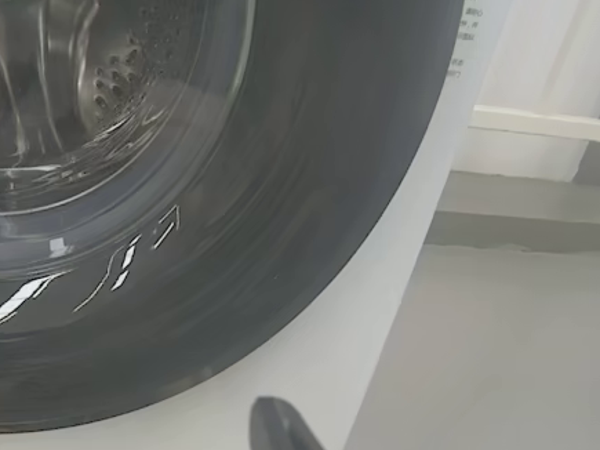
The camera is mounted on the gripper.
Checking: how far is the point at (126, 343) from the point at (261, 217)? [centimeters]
10.9 cm

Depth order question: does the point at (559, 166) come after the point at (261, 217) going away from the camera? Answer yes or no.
yes

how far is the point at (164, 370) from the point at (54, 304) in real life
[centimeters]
7.9 cm

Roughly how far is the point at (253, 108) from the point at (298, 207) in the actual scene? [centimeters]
5.9 cm

